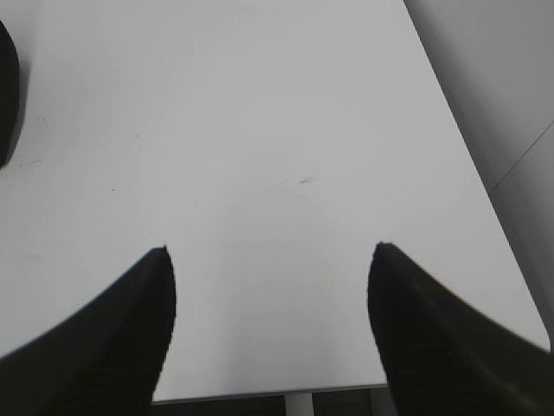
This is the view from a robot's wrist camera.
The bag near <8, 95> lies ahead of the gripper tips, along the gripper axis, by 12 inches.
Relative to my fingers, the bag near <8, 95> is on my left.
